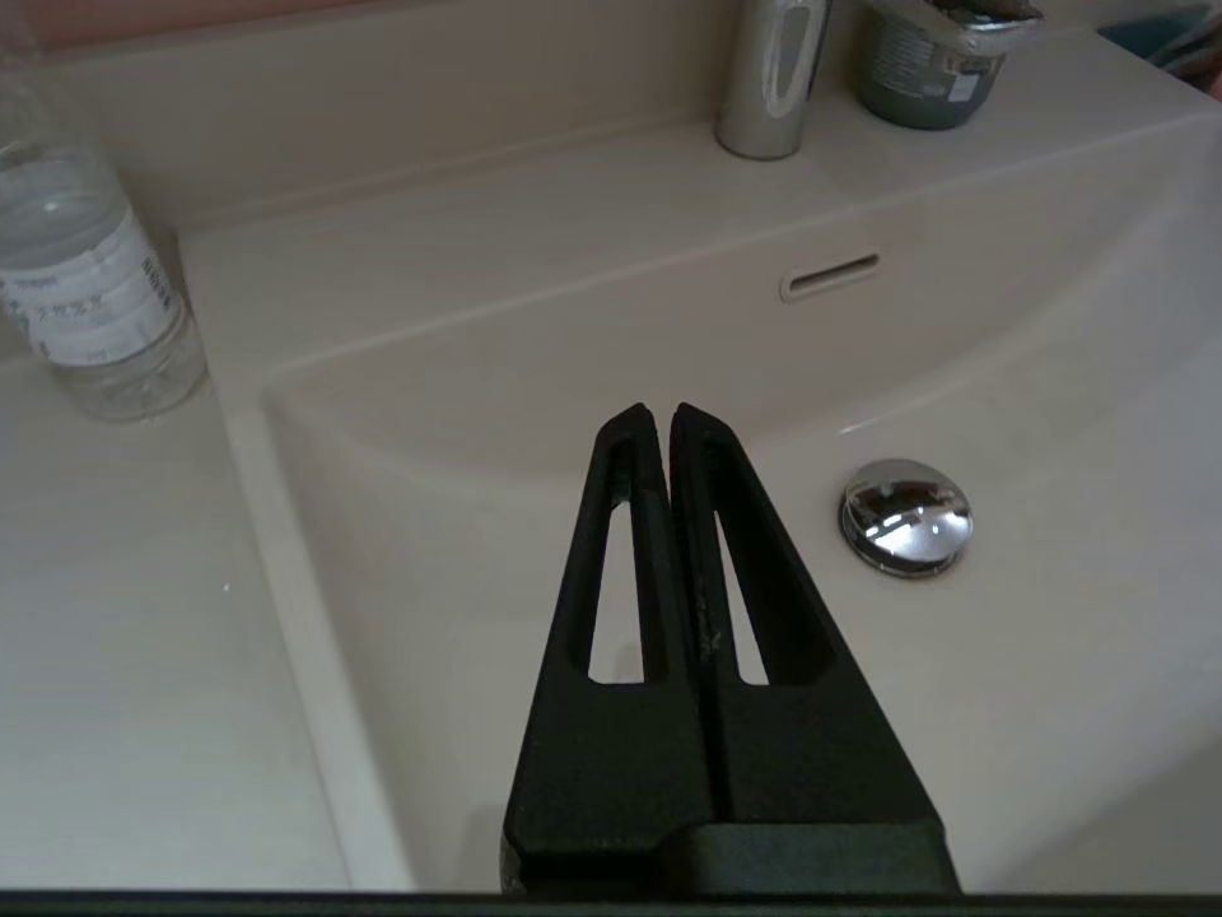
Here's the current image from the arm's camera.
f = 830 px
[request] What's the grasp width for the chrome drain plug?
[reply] ~0.067 m
